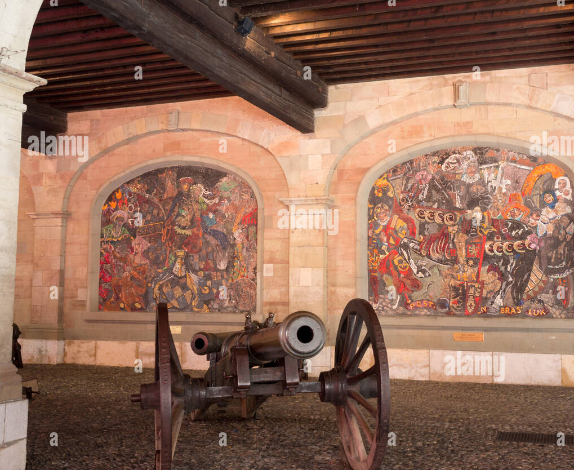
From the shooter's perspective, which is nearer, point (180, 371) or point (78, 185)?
point (180, 371)

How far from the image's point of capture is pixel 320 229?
363 inches

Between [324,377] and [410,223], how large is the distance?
204 inches

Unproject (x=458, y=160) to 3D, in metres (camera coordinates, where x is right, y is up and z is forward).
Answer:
(2.52, 1.10, 8.97)

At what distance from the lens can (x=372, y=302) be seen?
30.0 ft

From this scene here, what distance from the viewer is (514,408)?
6656mm

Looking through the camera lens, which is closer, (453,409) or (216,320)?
(453,409)

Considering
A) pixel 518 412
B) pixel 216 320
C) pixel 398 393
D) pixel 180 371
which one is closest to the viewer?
pixel 180 371

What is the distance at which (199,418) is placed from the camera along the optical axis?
6.09 metres

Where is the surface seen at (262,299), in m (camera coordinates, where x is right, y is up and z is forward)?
(-0.39, -1.02, 9.65)

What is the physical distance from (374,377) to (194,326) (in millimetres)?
6054

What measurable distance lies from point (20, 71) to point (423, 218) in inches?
249

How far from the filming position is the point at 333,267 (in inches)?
367

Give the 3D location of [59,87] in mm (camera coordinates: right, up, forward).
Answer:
(-3524, 2287, 9711)

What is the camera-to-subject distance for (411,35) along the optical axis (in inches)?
294

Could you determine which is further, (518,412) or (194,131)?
(194,131)

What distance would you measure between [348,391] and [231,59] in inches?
172

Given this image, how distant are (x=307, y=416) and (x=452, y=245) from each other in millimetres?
3831

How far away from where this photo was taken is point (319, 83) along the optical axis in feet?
29.9

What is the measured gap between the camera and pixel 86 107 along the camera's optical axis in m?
10.8

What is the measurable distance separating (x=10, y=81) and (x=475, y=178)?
6.65m

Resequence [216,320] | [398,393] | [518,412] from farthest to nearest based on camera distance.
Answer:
1. [216,320]
2. [398,393]
3. [518,412]

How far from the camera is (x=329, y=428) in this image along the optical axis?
18.6ft
